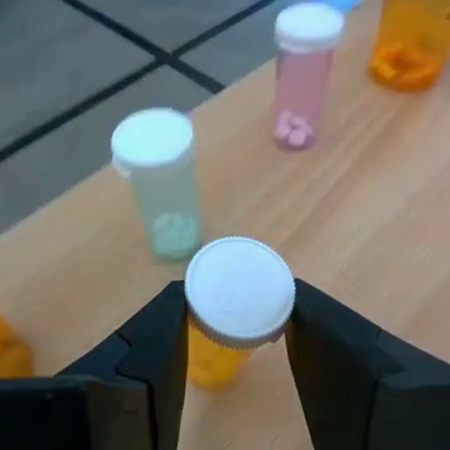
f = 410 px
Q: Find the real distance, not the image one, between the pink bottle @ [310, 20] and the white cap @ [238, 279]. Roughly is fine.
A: 12 cm
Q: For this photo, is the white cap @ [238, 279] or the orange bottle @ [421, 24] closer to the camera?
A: the white cap
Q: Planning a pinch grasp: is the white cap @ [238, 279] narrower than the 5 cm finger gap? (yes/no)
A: yes
